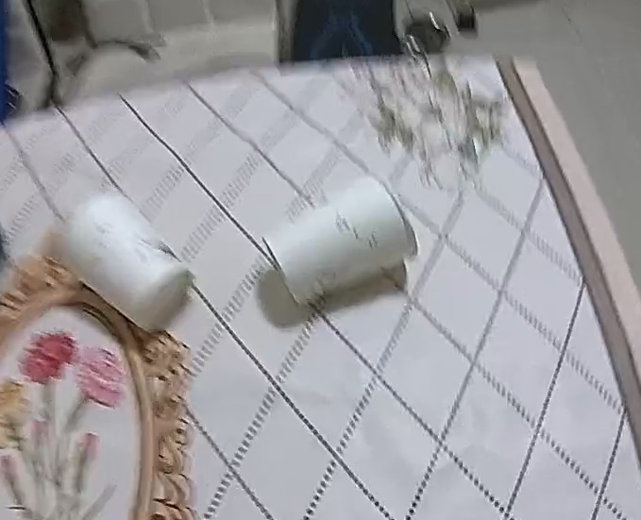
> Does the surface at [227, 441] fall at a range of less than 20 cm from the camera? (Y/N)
N
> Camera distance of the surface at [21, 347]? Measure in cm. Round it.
Approx. 41 cm
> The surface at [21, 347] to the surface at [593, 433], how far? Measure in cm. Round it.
Approx. 42 cm
